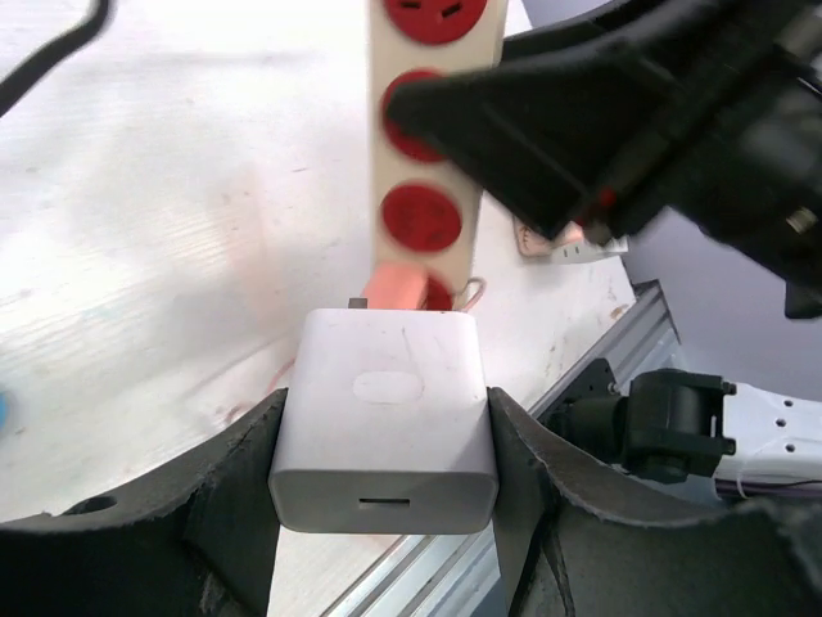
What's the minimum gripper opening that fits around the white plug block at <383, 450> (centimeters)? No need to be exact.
5 cm
